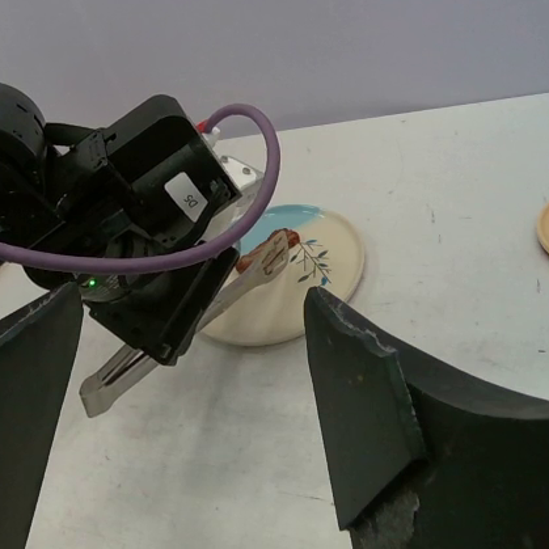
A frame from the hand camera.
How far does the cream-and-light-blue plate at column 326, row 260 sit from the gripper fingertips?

421 millimeters away.

